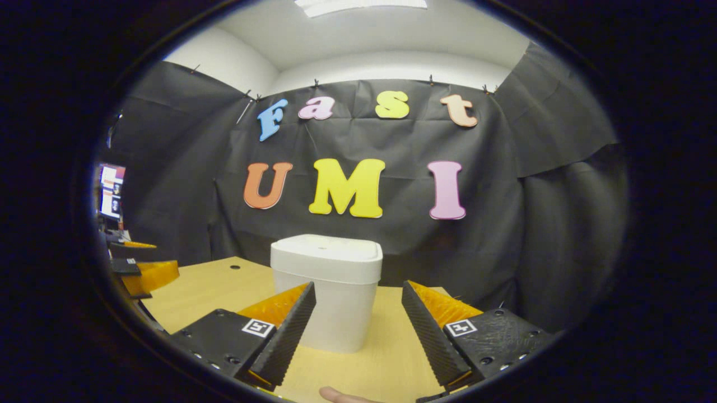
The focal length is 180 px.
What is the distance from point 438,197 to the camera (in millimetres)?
738

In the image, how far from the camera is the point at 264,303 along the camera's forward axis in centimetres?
9.4

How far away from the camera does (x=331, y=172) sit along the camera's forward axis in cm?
84.8

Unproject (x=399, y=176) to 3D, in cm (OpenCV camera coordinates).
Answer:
(18.3, -16.4, 80.7)

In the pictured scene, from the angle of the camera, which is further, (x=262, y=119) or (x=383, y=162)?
(x=262, y=119)

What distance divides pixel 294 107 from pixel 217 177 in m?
0.736

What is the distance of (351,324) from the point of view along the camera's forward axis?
0.263 m

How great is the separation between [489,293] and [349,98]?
58.52 inches

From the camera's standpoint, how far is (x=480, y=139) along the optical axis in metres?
0.704

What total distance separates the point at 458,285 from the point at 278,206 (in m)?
1.022

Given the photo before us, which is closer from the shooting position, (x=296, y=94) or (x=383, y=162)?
(x=383, y=162)

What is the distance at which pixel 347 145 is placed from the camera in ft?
2.834

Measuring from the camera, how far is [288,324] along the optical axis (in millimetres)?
75

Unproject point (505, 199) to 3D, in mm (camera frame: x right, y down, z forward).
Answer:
(712, -45, 660)

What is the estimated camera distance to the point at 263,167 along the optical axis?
2.980 feet

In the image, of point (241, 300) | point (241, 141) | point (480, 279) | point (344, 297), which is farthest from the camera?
point (241, 141)

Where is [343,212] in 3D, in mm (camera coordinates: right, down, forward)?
(-80, 28, 821)

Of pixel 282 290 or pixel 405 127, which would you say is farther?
pixel 405 127

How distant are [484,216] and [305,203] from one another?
87.3 cm

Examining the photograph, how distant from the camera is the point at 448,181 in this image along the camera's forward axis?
2.406 ft

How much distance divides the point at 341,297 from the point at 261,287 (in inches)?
20.64

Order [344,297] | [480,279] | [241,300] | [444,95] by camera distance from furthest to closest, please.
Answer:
1. [444,95]
2. [480,279]
3. [241,300]
4. [344,297]

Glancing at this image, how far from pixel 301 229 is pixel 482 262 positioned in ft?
2.973
